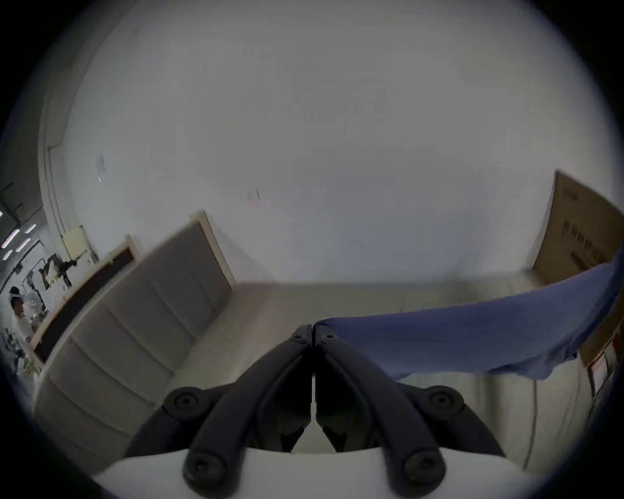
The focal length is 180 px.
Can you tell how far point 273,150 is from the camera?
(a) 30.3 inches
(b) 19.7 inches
(b)
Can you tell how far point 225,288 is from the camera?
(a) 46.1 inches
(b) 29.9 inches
(b)
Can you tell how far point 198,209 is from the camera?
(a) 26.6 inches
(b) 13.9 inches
(a)
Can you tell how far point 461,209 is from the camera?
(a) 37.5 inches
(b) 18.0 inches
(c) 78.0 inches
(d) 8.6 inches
(b)
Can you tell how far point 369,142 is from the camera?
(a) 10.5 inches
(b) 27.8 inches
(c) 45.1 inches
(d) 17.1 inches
(d)
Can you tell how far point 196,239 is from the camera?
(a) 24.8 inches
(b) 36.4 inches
(a)
